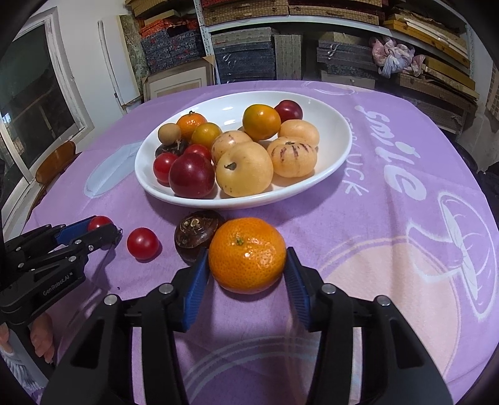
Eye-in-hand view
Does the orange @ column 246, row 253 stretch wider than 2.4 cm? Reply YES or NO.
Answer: YES
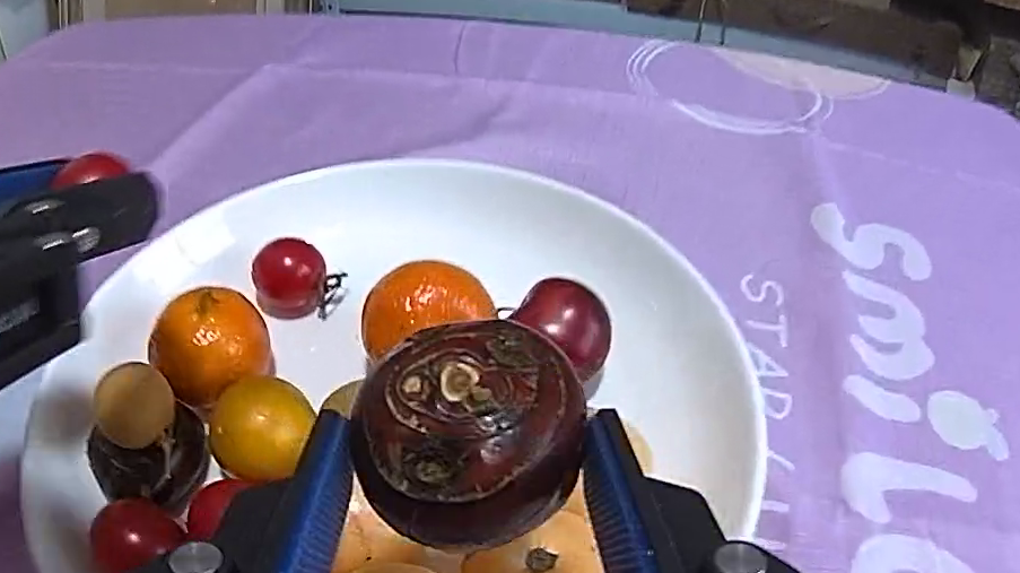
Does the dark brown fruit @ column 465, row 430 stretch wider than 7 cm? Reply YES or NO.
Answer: NO
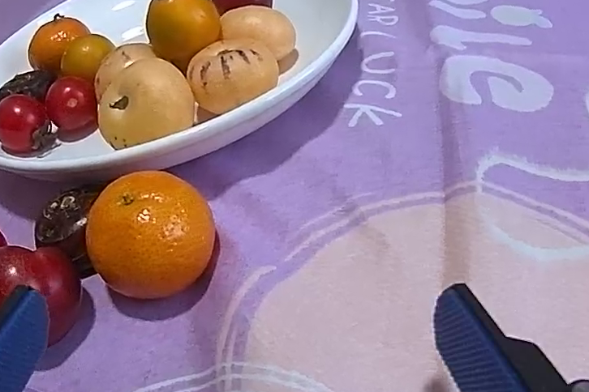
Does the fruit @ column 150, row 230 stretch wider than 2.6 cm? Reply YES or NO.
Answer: YES
